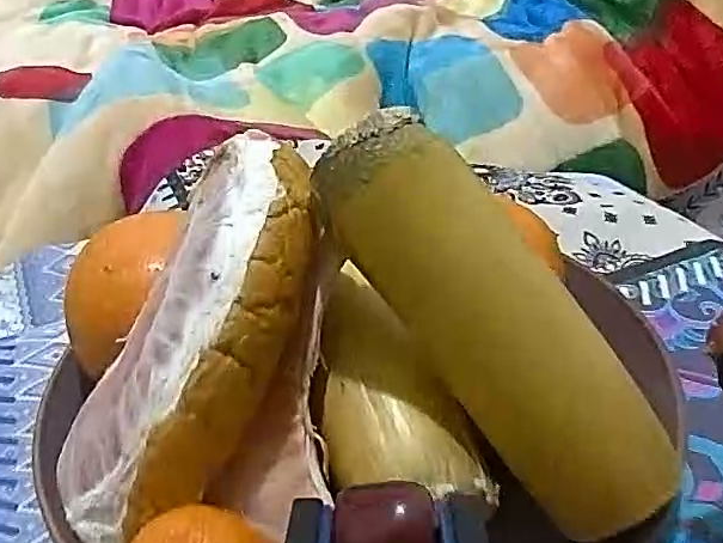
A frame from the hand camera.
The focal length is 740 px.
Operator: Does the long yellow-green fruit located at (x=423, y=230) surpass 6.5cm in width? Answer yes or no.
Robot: no
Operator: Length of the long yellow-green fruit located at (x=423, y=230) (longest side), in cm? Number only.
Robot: 11.1
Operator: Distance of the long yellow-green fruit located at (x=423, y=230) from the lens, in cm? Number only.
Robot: 15.9
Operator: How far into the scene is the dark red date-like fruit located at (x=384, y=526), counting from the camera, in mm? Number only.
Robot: 113
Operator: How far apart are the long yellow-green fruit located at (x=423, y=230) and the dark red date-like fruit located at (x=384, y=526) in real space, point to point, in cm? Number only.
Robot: 7.0
